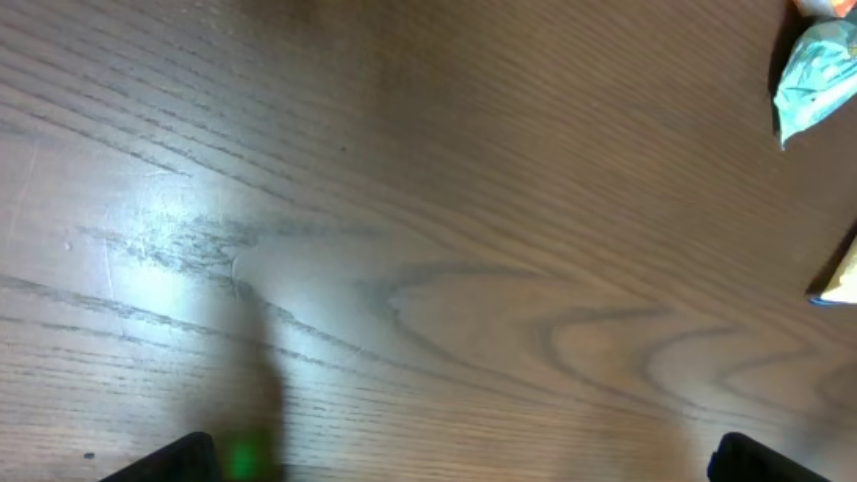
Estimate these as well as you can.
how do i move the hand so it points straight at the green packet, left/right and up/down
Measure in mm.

Slide 209 mm to the right and 67 mm up.

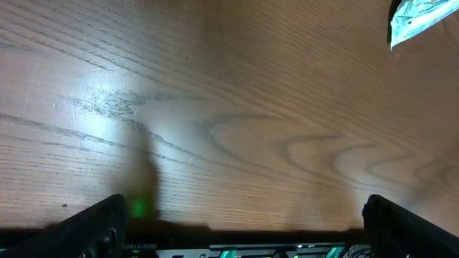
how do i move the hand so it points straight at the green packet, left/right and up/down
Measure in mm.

Slide 218 mm to the right and 74 mm up.

